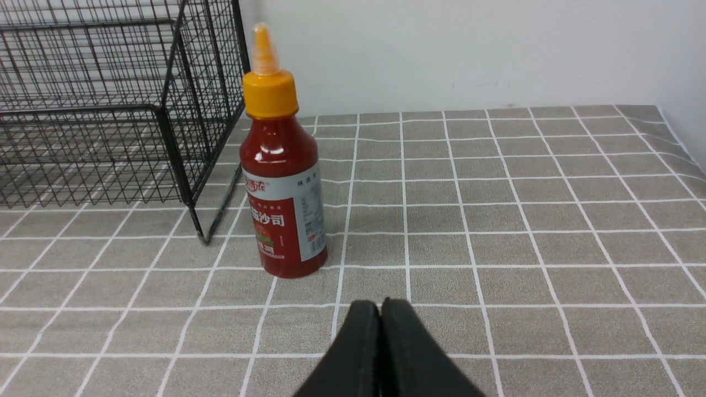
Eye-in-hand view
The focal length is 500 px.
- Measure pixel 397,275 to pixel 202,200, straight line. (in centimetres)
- 20.1 cm
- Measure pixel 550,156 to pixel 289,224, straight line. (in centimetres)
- 28.6 cm
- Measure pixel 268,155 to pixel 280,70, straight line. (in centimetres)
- 5.2 cm
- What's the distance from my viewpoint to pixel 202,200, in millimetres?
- 455 mm
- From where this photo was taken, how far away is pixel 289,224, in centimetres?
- 33.8 cm
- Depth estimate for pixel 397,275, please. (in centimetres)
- 36.5 cm
